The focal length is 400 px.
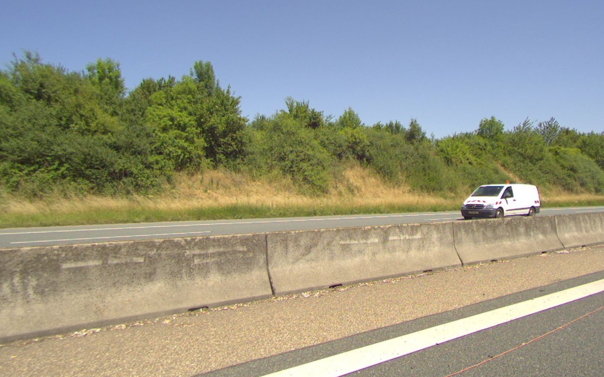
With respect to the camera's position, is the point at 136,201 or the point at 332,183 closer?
the point at 136,201

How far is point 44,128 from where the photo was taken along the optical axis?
22.3 metres

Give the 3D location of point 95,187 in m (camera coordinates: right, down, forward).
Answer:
(-11.85, -0.05, 22.89)

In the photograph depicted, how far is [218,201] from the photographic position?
2607cm

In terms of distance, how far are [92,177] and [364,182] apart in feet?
73.3

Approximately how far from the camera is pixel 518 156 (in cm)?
5680

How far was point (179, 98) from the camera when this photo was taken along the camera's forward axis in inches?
1419

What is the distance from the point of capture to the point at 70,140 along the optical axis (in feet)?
74.6

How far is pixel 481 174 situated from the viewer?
44036mm

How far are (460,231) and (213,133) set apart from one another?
25.3 metres

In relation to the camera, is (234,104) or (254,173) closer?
(254,173)

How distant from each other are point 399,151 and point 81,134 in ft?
98.9

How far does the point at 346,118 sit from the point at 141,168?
29503 mm

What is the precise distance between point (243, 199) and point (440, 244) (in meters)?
18.2

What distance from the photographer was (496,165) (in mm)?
49113

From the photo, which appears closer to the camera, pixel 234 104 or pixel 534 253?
pixel 534 253

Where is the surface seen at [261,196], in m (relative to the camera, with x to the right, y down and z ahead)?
(-2.48, 0.48, 24.78)

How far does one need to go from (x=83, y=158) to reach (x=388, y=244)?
21.2 meters

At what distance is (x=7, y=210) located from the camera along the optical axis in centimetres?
1768

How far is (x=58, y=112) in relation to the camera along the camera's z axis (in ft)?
77.4

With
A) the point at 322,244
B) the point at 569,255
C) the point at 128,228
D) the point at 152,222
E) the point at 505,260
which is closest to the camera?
the point at 322,244

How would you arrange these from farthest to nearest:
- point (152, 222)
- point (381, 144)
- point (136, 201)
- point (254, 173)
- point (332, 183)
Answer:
point (381, 144) > point (332, 183) > point (254, 173) > point (136, 201) > point (152, 222)

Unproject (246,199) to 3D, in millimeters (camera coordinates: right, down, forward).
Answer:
(-3380, 670, 24365)
